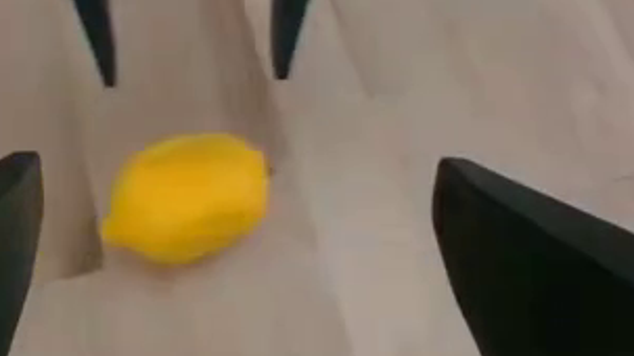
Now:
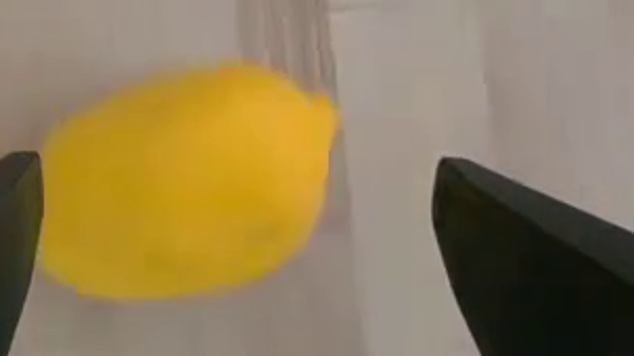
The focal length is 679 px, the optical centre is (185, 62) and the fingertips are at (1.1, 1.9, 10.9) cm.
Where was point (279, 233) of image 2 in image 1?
[242, 219]
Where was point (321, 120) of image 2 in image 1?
[258, 155]
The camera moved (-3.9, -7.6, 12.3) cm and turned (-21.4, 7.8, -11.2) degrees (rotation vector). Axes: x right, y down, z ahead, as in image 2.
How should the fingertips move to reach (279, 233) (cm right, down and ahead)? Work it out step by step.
Match in image 1: (242, 219)
Lens distortion: small
Corrected for the turn = (242, 219) rotated by (21.4, -7.8, 11.2) degrees = (142, -38)
Disparity in y = -38 − 233 = -271 px
Pixels from centre = -38 − 62 = -100 px
Depth = (focal length × move down − pixels from centre × move ahead) / disparity = (679 × (-7.6) − (-100) × 12.3) / (-271) = (-5160.4 − (-1230)) / (-271) = -3930.4 / (-271) = 14.5 cm
Right of the camera = (x − centre x) × depth / focal length = (279 − 185) × 14.5 / 679 = 2.0 cm
Down from the camera = (y − centre y) × depth / focal length = (233 − 62) × 14.5 / 679 = 3.7 cm
Offset = (right, down, depth) − fingertips = (2.0, 3.7, 14.5) − (1.1, 1.9, 10.9) = (0.9, 1.8, 3.6) cm
Would the fingertips close on that exact spot? no
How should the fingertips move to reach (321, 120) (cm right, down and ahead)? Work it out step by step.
Match in image 1: (258, 155)
Lens distortion: small
Corrected for the turn = (258, 155) rotated by (21.4, -7.8, 11.2) degrees = (171, -97)
Disparity in y = -97 − 120 = -217 px
Pixels from centre = -97 − 62 = -159 px
Depth = (focal length × move down − pixels from centre × move ahead) / disparity = (679 × (-7.6) − (-159) × 12.3) / (-217) = (-5160.4 − (-1955.7)) / (-217) = -3204.7 / (-217) = 14.8 cm
Right of the camera = (x − centre x) × depth / focal length = (321 − 185) × 14.8 / 679 = 3.0 cm
Down from the camera = (y − centre y) × depth / focal length = (120 − 62) × 14.8 / 679 = 1.3 cm
Offset = (right, down, depth) − fingertips = (3.0, 1.3, 14.8) − (1.1, 1.9, 10.9) = (1.9, -0.6, 3.9) cm
Would the fingertips close on that exact spot? no
